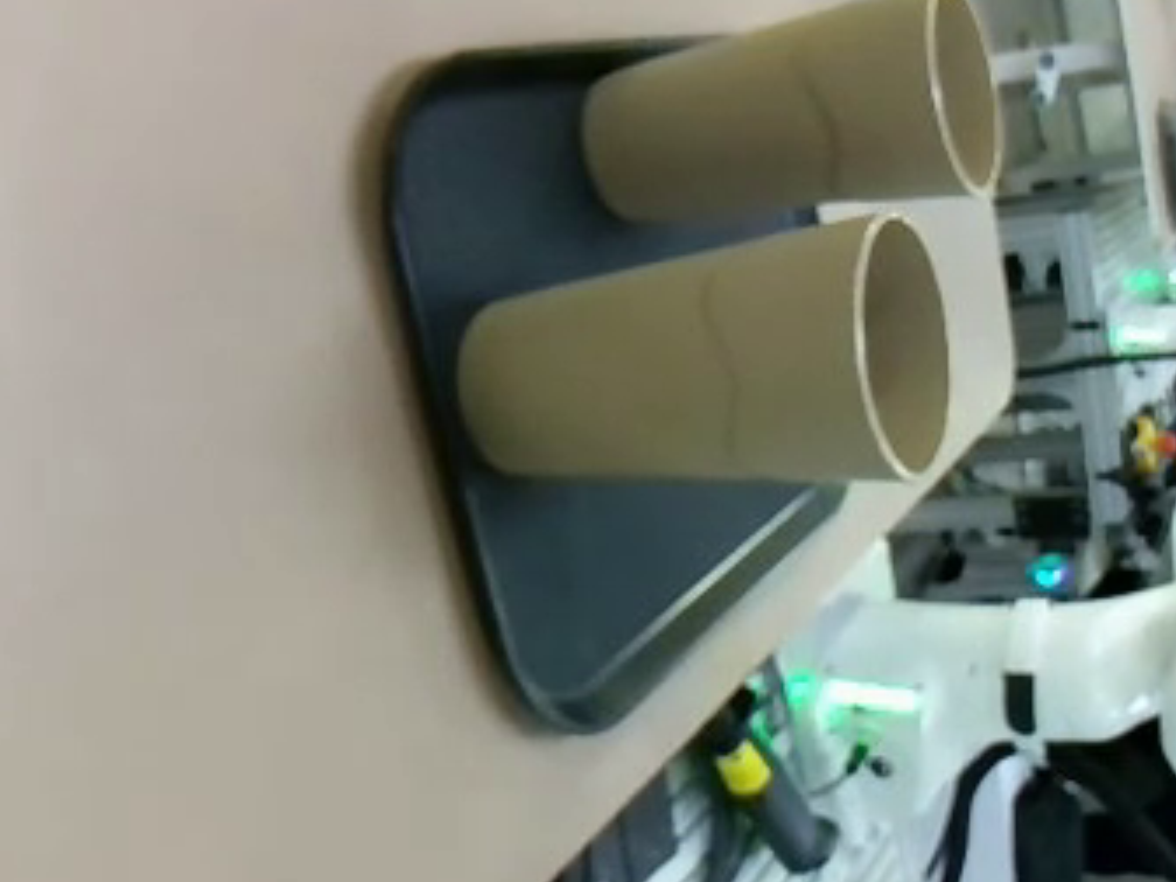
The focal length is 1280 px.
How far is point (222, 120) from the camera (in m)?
0.344
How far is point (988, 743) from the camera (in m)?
1.014
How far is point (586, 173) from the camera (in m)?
0.510
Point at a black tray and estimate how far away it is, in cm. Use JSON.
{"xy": [600, 575], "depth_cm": 51.6}
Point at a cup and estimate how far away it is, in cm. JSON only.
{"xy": [866, 96], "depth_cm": 44.2}
